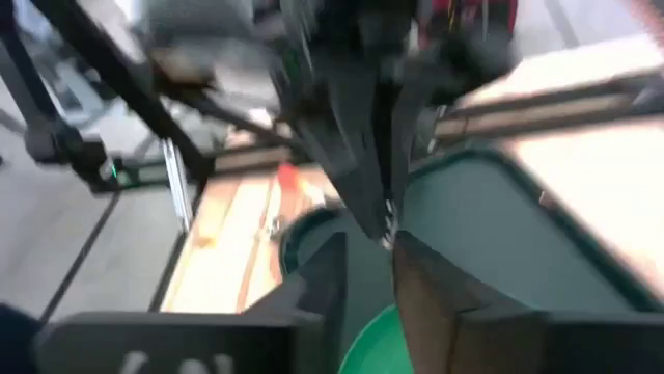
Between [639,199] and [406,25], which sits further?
[639,199]

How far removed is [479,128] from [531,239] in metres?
0.200

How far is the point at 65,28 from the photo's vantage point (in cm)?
40.1

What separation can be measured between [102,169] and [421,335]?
77.9cm

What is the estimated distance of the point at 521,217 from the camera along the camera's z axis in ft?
1.401

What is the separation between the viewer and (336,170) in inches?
6.47

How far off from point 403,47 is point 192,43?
0.314 feet

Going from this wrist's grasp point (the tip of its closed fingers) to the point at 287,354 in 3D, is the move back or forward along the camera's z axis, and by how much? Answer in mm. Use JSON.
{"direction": "back", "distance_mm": 71}

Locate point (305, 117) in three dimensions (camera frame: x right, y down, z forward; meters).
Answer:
(-0.015, -0.035, 0.166)

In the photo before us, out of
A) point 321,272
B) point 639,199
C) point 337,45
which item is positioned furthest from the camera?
point 639,199

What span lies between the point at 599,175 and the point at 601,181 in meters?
0.010

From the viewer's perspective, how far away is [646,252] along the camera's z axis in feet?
1.179

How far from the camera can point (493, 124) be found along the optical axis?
1.715 ft

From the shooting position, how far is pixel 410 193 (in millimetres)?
497

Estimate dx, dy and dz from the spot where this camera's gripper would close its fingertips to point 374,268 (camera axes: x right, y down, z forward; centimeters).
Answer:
(3.8, 8.6, 33.1)

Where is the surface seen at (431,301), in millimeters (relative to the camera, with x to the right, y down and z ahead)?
(20, 24, 72)

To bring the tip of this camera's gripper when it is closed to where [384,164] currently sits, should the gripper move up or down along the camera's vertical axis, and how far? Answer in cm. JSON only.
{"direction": "up", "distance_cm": 3.0}

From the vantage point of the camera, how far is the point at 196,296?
491mm

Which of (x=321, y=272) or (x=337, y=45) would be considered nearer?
(x=321, y=272)

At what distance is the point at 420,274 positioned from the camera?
7.8 centimetres

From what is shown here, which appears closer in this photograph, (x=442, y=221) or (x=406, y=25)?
(x=406, y=25)

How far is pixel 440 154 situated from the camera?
52.4 cm

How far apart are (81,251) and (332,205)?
217.9 centimetres

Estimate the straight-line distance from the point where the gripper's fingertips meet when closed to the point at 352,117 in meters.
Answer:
0.068

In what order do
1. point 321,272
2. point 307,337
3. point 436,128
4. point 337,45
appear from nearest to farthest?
point 307,337, point 321,272, point 337,45, point 436,128

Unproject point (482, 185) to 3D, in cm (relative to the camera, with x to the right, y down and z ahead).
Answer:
(20.6, -0.4, 47.2)

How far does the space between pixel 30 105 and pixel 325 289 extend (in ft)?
2.537
